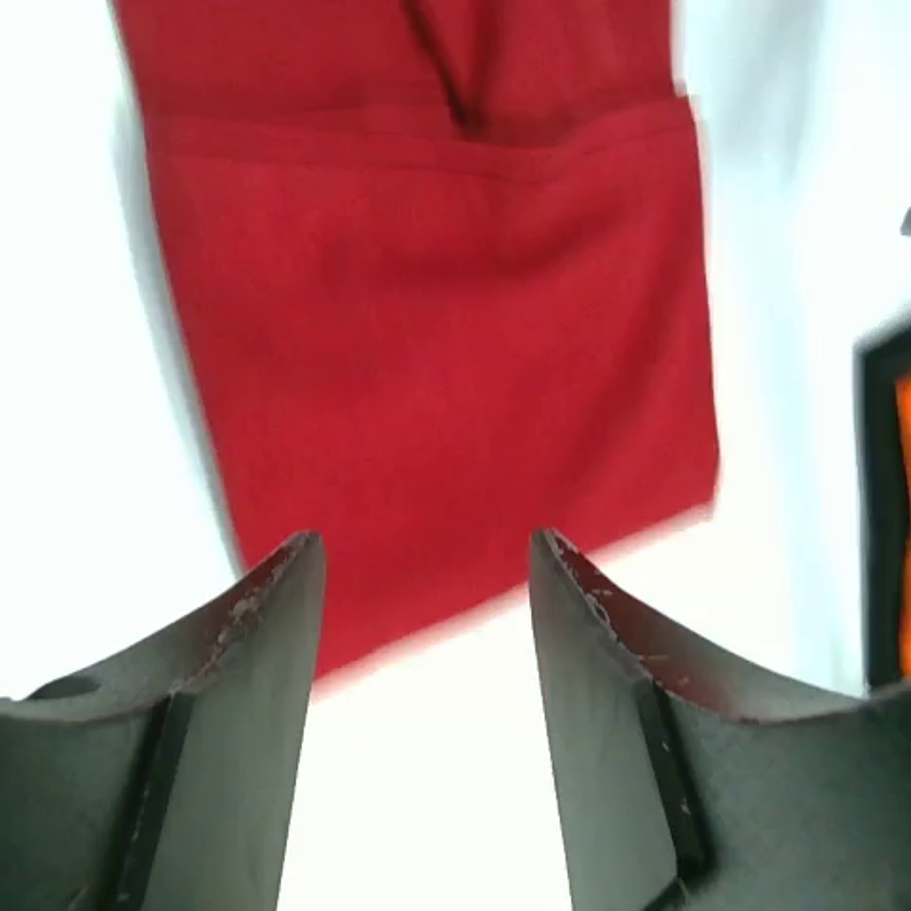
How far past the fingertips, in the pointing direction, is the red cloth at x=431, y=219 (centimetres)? Something like 17.2 centimetres.
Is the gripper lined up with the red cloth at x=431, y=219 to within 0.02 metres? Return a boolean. False
